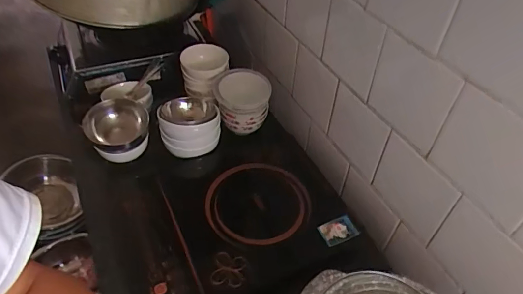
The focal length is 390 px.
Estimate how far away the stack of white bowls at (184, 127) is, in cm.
84.2
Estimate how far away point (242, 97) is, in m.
0.847
